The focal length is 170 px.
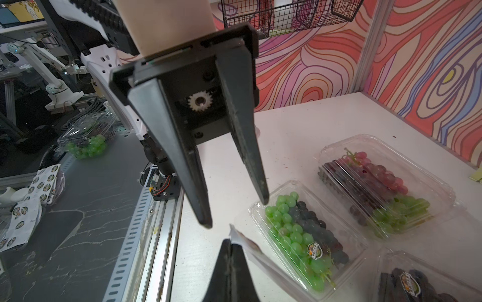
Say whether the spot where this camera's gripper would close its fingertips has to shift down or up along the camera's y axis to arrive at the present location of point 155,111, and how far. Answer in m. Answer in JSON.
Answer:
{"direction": "up", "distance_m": 0.072}

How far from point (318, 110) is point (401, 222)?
1.451ft

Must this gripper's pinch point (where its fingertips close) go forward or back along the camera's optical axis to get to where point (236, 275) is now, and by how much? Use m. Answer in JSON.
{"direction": "back", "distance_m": 0.028}

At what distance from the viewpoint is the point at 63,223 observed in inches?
17.82

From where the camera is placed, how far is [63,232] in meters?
0.432

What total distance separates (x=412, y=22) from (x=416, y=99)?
0.214 metres

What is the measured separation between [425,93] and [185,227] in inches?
30.36

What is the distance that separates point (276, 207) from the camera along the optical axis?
0.359 metres

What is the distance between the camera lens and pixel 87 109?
868 mm

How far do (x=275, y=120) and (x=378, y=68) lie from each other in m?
0.436

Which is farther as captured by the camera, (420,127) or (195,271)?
(420,127)

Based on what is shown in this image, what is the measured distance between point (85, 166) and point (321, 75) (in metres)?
0.978

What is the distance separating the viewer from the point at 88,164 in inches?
24.24

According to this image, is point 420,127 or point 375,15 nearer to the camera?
point 420,127

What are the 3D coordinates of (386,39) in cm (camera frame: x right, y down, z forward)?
(54.5, -36.4, 59.7)

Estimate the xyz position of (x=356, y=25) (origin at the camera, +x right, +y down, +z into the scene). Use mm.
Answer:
(449, -420, 609)

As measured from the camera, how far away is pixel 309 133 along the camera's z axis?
0.569 meters

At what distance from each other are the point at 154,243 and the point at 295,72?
2.405ft

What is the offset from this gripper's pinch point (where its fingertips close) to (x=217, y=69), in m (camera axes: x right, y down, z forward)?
(-0.010, -0.097, 0.010)

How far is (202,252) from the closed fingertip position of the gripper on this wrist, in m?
0.308

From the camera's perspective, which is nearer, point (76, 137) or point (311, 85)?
point (76, 137)

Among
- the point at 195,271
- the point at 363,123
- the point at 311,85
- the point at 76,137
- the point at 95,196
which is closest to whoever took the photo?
the point at 195,271

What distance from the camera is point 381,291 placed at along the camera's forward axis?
241 millimetres

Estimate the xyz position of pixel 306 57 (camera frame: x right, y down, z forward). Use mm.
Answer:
(287, -342, 664)

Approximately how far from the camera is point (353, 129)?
554 mm

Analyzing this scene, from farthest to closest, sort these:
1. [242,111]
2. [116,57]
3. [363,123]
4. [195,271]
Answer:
[363,123]
[116,57]
[195,271]
[242,111]

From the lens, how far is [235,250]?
81mm
